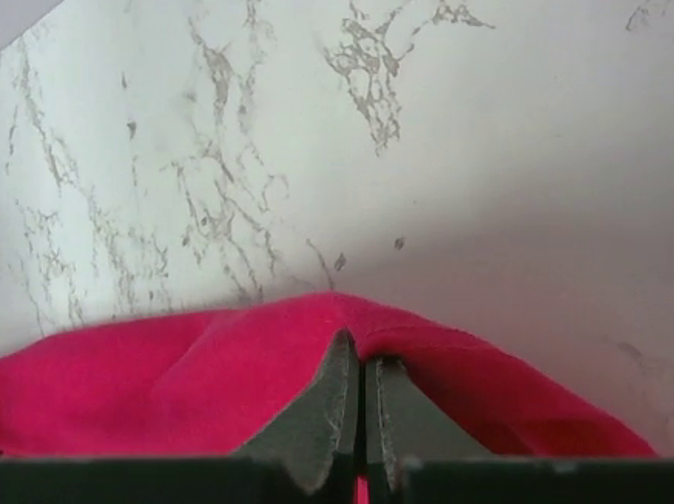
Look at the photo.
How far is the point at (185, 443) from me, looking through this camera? Roughly 262 mm from the viewpoint.
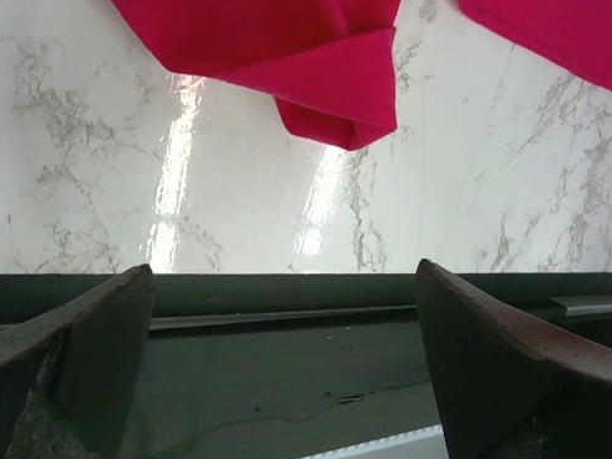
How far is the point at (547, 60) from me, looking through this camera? Roughly 338 mm from the viewpoint.
